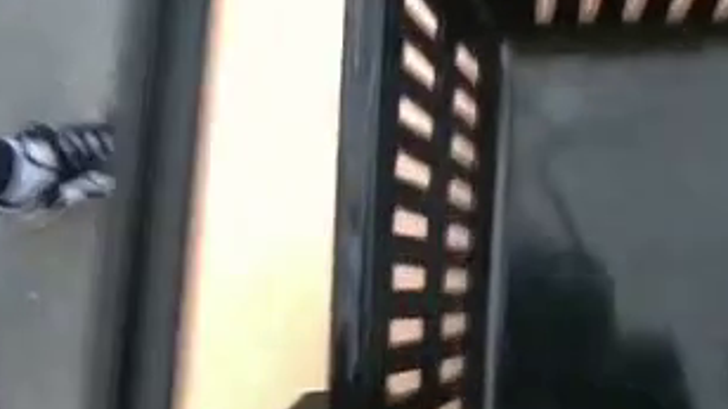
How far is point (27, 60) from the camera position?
116.4cm

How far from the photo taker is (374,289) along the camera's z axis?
83mm

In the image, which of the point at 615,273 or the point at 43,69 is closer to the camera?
the point at 615,273

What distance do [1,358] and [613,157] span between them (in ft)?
3.668

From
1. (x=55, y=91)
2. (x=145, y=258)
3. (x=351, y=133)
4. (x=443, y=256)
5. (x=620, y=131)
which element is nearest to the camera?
(x=351, y=133)

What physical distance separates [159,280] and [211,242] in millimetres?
13

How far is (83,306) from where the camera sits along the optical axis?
3.483 ft

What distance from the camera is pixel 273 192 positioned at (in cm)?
15.0

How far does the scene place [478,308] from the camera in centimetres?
12.4

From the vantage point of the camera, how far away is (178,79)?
0.520ft

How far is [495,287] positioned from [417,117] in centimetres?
4.2

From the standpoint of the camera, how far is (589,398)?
0.409ft

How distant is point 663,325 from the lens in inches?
4.91

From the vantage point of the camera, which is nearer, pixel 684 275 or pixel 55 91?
pixel 684 275

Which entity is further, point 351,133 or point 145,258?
point 145,258

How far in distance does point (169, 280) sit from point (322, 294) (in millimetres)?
32

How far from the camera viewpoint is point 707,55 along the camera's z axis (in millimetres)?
130

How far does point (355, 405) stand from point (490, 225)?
0.059 metres

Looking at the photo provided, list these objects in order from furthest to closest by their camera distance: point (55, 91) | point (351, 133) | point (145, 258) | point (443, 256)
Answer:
1. point (55, 91)
2. point (145, 258)
3. point (443, 256)
4. point (351, 133)

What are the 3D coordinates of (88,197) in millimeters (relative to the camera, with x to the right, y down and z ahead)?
(-392, -8, 1088)

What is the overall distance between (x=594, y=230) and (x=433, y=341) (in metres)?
0.041

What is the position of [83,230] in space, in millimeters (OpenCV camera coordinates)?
(-400, 39, 1086)

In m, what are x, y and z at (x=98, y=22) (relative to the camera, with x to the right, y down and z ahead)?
(-0.391, -0.264, 1.151)
